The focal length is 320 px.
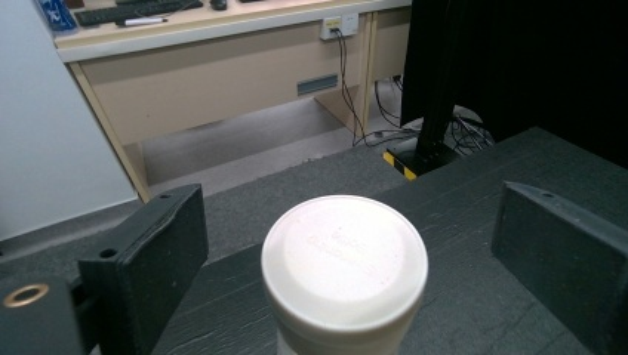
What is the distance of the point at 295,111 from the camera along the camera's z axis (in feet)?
7.439

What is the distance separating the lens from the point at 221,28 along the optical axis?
1.284 metres

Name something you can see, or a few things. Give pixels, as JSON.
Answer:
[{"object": "lid", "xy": [344, 256]}]

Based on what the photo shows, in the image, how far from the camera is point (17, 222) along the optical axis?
132.8 cm

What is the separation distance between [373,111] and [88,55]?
5.245ft

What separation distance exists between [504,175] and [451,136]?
1.531 m

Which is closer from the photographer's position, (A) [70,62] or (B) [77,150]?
(A) [70,62]

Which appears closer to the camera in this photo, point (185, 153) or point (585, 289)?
point (585, 289)

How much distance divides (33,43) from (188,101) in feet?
1.746

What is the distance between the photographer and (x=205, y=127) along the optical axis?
2.122 metres

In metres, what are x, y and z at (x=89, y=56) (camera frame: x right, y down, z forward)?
(-0.803, -0.435, 1.141)

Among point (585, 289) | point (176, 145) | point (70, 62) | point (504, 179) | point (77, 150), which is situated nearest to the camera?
point (585, 289)

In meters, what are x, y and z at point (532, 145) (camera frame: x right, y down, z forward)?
(0.279, -0.042, 0.408)

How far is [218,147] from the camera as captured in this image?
1953mm

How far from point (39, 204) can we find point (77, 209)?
133 mm

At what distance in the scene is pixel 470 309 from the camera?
0.804 feet

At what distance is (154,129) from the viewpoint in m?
1.434

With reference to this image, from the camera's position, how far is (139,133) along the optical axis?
4.645 ft
